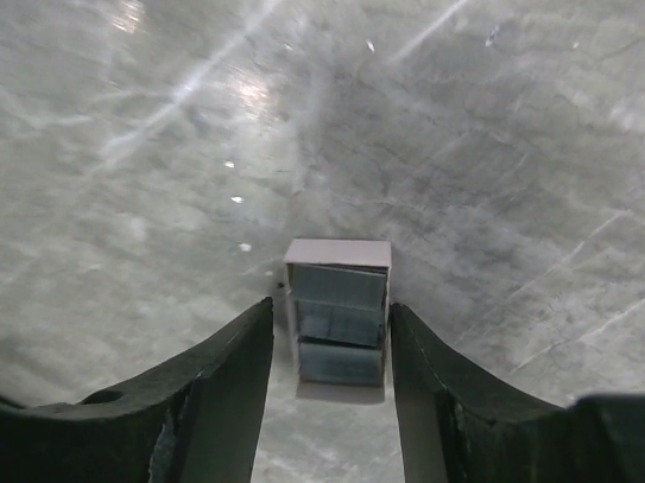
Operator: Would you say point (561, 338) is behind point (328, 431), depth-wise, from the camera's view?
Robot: no
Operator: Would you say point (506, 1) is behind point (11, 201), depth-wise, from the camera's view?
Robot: no
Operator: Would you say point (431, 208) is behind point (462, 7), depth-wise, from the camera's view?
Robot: yes
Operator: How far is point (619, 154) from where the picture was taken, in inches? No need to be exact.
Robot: 5
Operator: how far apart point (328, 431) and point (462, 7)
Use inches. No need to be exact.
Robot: 6
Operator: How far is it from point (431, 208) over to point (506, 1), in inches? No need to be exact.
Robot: 2
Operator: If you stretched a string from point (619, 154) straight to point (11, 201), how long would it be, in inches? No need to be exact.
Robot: 7
